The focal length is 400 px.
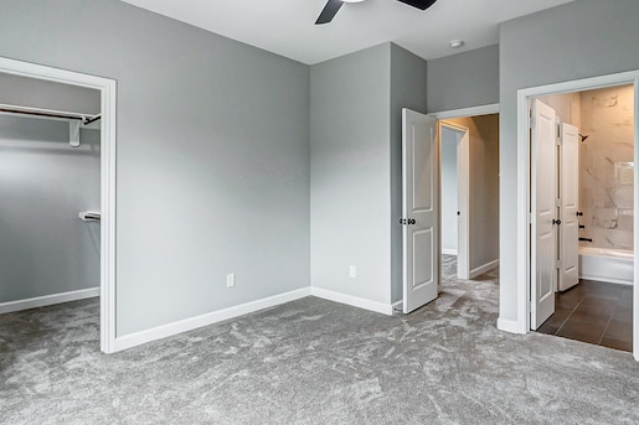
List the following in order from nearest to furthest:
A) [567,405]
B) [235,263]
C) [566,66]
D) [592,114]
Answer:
[567,405], [566,66], [235,263], [592,114]

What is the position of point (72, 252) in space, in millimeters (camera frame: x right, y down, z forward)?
(-2724, 433, 4336)

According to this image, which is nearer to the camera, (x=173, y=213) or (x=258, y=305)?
(x=173, y=213)

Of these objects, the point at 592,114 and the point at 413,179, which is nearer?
the point at 413,179

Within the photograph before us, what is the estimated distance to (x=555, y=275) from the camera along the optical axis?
4445mm

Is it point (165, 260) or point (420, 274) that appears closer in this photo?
point (165, 260)

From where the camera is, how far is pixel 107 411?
2.25 m

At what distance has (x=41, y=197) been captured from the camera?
410 cm

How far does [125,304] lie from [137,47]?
2.04 m

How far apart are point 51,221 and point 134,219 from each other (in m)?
1.73

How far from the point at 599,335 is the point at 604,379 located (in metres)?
1.00

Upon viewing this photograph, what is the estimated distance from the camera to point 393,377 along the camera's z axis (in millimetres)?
2702

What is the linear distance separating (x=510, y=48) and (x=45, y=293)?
5109 millimetres

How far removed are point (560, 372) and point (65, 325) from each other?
3.99m

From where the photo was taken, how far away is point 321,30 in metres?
3.59

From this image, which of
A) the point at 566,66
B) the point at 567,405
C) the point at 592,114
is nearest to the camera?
the point at 567,405

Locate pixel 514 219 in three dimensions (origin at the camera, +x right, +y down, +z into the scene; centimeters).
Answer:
(167, 6, 349)

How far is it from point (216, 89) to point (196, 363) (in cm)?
237

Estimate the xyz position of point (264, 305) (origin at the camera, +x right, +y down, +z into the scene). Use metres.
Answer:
(-0.57, 0.96, 4.19)

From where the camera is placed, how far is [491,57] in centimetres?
405

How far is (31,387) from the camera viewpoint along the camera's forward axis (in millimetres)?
2502

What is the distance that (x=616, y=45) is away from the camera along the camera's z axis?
116 inches

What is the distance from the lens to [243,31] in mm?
3602
